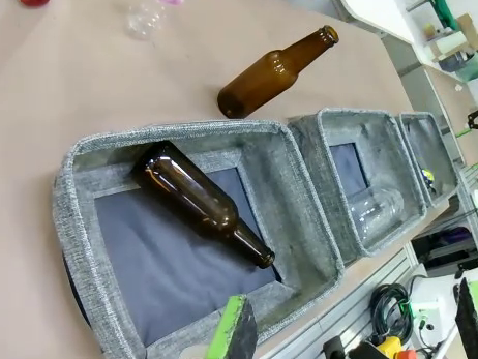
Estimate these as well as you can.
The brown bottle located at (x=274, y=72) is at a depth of 44 centimetres.
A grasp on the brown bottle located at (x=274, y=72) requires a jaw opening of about 5 centimetres.
